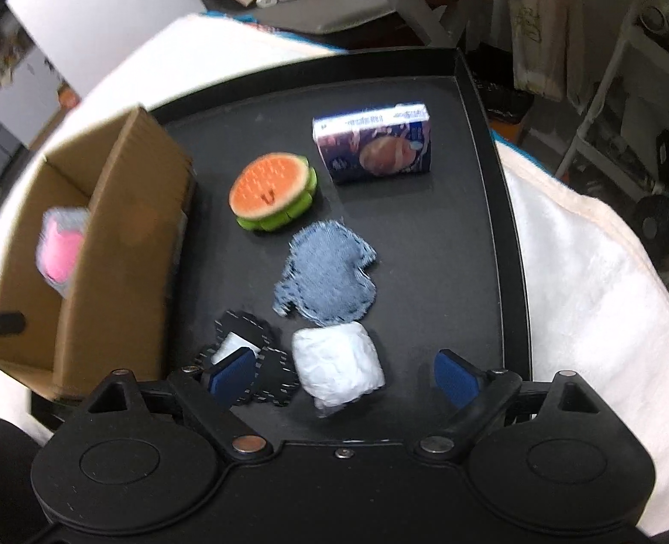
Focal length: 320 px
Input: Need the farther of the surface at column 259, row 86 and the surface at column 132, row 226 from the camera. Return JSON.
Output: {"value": "surface at column 259, row 86"}
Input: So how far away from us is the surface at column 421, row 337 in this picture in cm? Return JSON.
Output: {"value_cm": 18.2}
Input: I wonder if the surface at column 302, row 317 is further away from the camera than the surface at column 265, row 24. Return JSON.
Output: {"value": false}
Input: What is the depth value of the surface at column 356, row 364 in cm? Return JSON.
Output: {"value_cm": 15.9}
